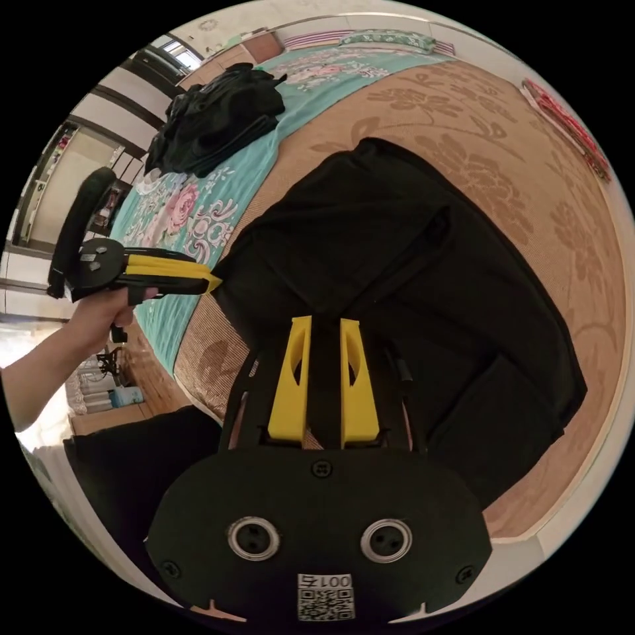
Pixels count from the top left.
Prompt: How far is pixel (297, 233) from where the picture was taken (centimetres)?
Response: 18.5 cm from the camera.

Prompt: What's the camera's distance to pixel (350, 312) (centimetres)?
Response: Somewhere near 16.4 cm.

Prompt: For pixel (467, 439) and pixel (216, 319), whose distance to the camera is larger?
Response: Pixel (216, 319) sits farther back.

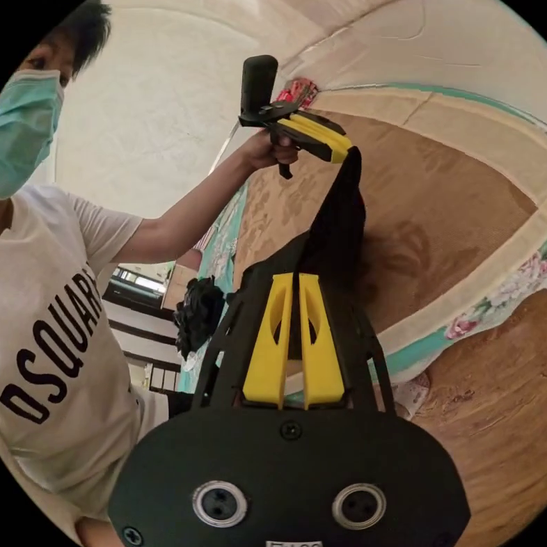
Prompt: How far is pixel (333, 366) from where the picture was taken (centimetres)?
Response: 6.5 cm from the camera.

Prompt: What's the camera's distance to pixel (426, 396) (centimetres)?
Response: Somewhere near 50.7 cm.

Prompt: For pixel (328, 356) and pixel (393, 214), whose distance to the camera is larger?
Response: Pixel (393, 214) sits farther back.

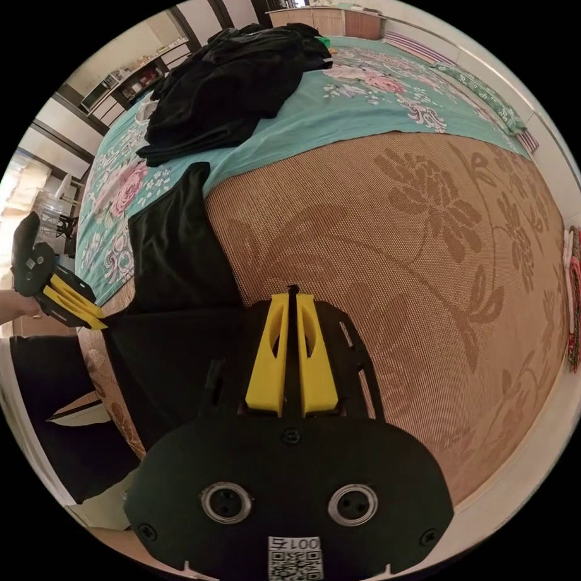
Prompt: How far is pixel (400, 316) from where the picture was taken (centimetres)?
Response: 17.0 cm from the camera.

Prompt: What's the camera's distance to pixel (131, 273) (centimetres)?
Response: Somewhere near 20.5 cm.

